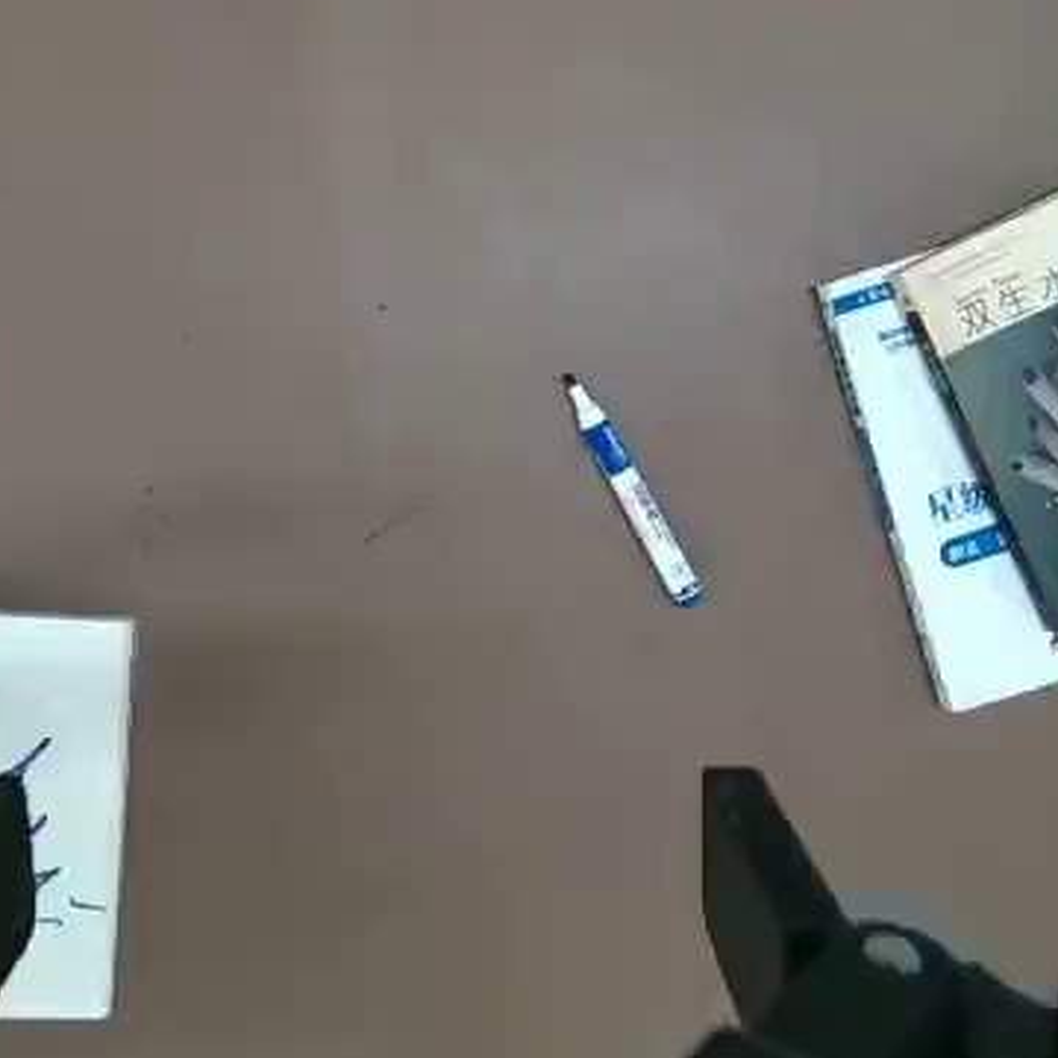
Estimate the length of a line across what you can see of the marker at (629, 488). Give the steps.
True size: about 13.8 cm
Endpoints: (567, 373), (691, 603)
Size in the image = sqrt((691 - 567)^2 + (603 - 373)^2) = 261 px
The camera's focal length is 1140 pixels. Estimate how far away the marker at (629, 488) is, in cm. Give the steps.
Depth = focal length * true size / size in the image = 1140 * 13.8 / 261 = 60.3 cm
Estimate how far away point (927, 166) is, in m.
0.610
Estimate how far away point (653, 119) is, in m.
0.607
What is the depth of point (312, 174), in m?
0.603
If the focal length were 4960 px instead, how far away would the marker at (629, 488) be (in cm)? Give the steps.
Depth = focal length * true size / size in the image = 4960 * 13.8 / 261 = 262.3 cm
